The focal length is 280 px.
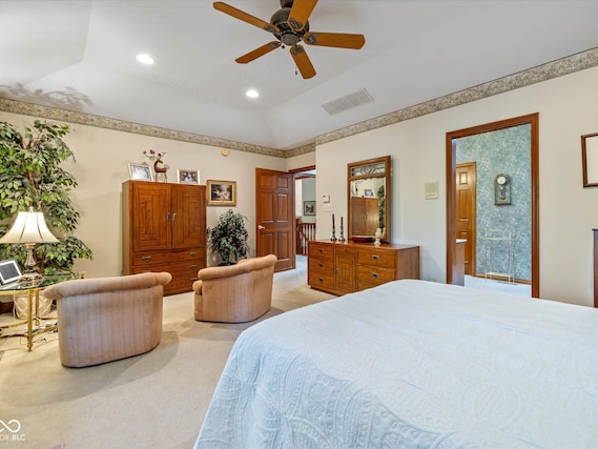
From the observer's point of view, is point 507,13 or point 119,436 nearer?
point 119,436

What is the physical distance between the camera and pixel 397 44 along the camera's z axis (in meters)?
3.12

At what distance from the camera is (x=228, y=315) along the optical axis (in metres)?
3.19

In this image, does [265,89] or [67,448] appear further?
[265,89]

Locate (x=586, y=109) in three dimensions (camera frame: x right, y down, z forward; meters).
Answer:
(2.73, -1.09, 2.55)

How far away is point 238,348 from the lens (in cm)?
121

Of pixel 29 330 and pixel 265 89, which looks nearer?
pixel 29 330

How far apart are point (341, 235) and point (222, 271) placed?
236 centimetres

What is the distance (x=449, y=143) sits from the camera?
3538 millimetres

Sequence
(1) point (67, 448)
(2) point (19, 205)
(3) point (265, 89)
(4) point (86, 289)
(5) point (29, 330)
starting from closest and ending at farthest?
(1) point (67, 448) < (4) point (86, 289) < (5) point (29, 330) < (2) point (19, 205) < (3) point (265, 89)

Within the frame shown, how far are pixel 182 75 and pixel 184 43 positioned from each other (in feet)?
2.36

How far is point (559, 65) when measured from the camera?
2.69 m

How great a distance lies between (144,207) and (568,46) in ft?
17.3

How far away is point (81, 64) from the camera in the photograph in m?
3.65

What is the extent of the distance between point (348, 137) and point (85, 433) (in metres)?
4.62

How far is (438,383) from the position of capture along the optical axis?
78 centimetres

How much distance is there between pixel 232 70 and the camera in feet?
12.4

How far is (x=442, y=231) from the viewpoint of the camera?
3620 mm

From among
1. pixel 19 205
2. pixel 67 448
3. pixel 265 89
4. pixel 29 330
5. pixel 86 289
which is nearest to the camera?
pixel 67 448

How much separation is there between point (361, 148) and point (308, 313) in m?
3.78

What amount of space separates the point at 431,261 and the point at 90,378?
3.75m

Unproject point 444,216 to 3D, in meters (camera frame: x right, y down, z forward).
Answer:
(1.90, -0.11, 3.61)

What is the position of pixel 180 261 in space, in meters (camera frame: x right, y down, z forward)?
(-1.87, 0.59, 4.62)
